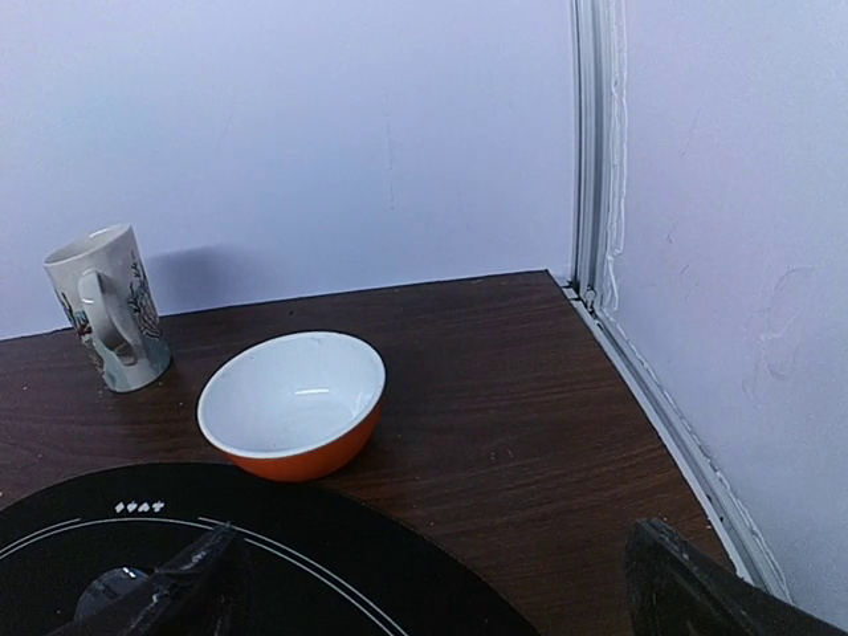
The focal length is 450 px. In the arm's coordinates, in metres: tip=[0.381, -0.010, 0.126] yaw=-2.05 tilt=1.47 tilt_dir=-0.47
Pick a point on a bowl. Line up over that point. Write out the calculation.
Bowl: at (289, 410)
Where the gripper would land: below the picture
Error right in the picture ≈ -0.107 m
Error up in the picture ≈ 0.167 m
Picture right, in the arm's axes = (cos(yaw), sin(yaw)) = (cos(-2.05), sin(-2.05)) = (-0.461, -0.887)
Picture up, in the arm's axes = (-sin(yaw), cos(yaw)) = (0.887, -0.461)
Move = error right · picture right + error up · picture up = -0.107 · (-0.461, -0.887) + 0.167 · (0.887, -0.461) = (0.197, 0.018) m
Target = tip + move = (0.381, -0.010) + (0.197, 0.018) = (0.578, 0.008) m
Length of the move = √(0.197² + 0.018²) = 0.198 m
Already lined up (within 0.02 m)? 0.198 ≥ 0.02, so no
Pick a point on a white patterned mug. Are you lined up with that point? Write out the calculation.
White patterned mug: at (98, 277)
Where the gripper would land: below the picture
Error right in the picture ≈ -0.256 m
Error up in the picture ≈ 0.203 m
Picture right, in the arm's axes = (cos(yaw), sin(yaw)) = (cos(-2.05), sin(-2.05)) = (-0.461, -0.887)
Picture up, in the arm's axes = (-sin(yaw), cos(yaw)) = (0.887, -0.461)
Move = error right · picture right + error up · picture up = -0.256 · (-0.461, -0.887) + 0.203 · (0.887, -0.461) = (0.298, 0.133) m
Target = tip + move = (0.381, -0.010) + (0.298, 0.133) = (0.679, 0.123) m
Length of the move = √(0.298² + 0.133²) = 0.326 m
Lined up (within 0.02 m)? 0.326 ≥ 0.02, so no
